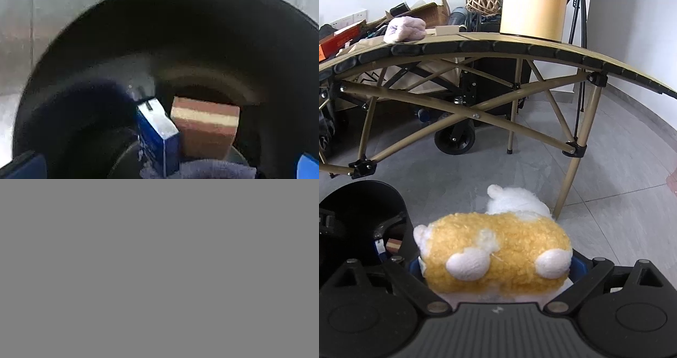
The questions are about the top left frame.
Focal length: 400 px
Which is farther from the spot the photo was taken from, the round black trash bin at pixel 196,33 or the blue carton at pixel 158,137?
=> blue carton
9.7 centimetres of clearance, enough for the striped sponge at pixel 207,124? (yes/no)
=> yes
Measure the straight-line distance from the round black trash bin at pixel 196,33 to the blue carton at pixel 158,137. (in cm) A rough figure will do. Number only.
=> 12
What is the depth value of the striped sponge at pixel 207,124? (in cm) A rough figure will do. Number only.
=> 40
